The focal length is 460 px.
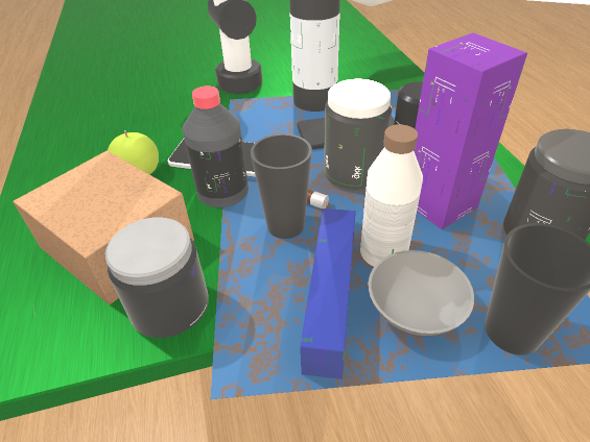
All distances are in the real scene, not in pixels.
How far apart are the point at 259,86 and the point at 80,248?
19.36 inches

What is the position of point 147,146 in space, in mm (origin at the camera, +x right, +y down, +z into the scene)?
(-197, -100, 612)

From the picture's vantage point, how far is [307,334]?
396 millimetres

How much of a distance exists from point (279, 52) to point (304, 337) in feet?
2.332

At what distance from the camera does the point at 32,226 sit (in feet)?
1.664

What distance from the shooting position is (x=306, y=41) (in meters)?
0.684

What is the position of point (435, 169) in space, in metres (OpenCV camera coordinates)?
(0.161, -0.059, 0.514)

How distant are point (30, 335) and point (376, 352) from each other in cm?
34.3

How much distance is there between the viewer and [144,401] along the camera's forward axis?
109.2 centimetres

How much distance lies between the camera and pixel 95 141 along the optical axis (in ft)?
2.354

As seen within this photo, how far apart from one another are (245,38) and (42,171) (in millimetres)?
386

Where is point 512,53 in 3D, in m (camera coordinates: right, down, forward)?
(0.211, -0.163, 0.435)

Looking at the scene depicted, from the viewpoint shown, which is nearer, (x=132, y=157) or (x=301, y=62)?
(x=132, y=157)

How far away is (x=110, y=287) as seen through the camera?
47.5 cm

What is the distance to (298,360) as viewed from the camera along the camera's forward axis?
0.432 m

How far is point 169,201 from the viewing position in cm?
49.1

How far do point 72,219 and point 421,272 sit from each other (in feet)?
1.213

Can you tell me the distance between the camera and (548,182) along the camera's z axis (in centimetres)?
45.2

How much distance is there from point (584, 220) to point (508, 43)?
2468 millimetres
